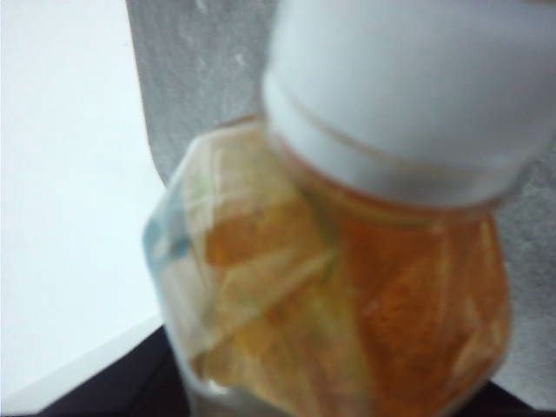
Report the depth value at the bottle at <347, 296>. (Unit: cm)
20.4 cm
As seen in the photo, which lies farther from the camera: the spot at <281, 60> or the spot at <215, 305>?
the spot at <281, 60>
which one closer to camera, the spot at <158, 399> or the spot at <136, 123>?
the spot at <158, 399>
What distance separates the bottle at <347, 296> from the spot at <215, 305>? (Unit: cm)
8.1 cm
